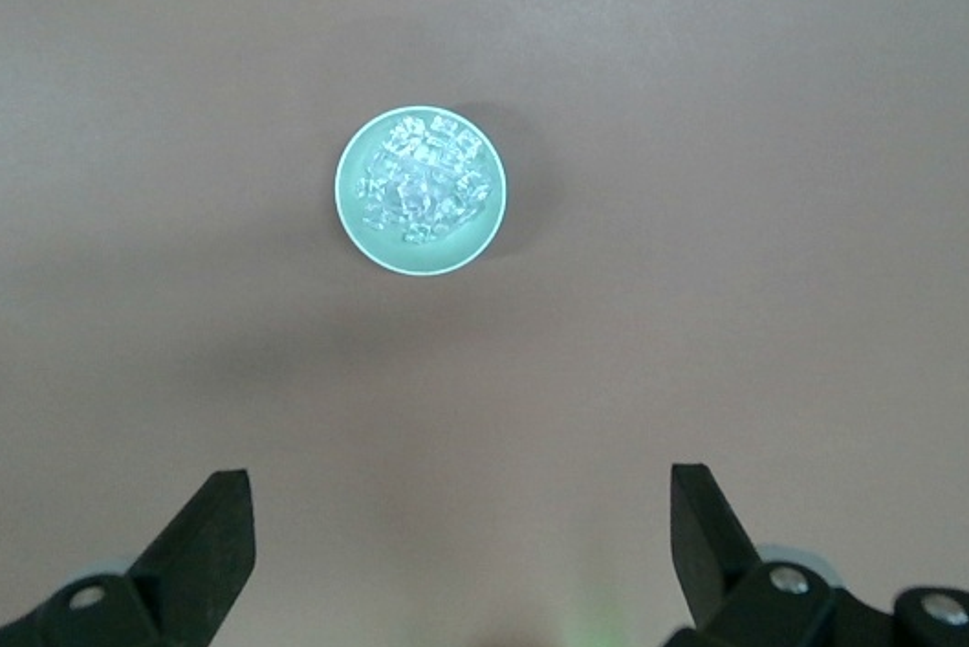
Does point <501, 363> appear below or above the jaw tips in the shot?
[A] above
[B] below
A
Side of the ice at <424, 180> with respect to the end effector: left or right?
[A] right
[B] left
B
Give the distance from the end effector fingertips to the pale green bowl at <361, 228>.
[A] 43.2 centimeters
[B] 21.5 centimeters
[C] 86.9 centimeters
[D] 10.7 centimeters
A
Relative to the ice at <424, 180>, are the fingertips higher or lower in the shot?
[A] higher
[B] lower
B
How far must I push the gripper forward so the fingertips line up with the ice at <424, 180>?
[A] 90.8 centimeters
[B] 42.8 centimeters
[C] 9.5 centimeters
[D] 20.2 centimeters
B
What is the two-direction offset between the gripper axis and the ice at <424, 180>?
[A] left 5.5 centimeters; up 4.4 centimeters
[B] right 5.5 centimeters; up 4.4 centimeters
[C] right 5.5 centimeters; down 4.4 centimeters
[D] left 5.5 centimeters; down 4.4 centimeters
A
